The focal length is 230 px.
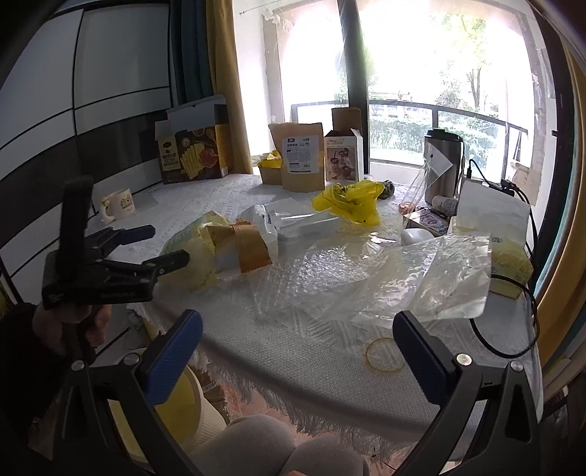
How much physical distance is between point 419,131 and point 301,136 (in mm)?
1859

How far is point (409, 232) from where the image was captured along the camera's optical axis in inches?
11.75

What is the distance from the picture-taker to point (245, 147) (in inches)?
33.27

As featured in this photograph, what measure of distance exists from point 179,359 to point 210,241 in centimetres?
19.3

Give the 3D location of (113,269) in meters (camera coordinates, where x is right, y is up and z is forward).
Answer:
(-0.169, -0.023, 0.156)

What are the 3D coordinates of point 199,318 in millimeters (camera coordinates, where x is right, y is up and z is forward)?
(-49, -37, 102)

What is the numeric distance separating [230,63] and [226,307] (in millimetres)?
883

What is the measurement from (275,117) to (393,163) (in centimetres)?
137.1

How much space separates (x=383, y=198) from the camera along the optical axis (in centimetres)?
48.1

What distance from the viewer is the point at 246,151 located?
854 millimetres

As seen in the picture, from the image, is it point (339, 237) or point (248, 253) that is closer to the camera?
point (248, 253)

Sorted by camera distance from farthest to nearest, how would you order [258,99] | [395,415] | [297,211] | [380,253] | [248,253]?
[258,99]
[297,211]
[380,253]
[248,253]
[395,415]

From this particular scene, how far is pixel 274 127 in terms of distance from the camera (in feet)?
1.725

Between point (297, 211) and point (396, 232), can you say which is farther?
point (297, 211)

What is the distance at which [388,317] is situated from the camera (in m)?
0.201

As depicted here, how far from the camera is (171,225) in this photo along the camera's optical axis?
0.473 metres

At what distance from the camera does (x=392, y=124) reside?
1830 mm

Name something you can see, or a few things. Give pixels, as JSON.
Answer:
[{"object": "clear plastic sheets", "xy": [385, 275]}]
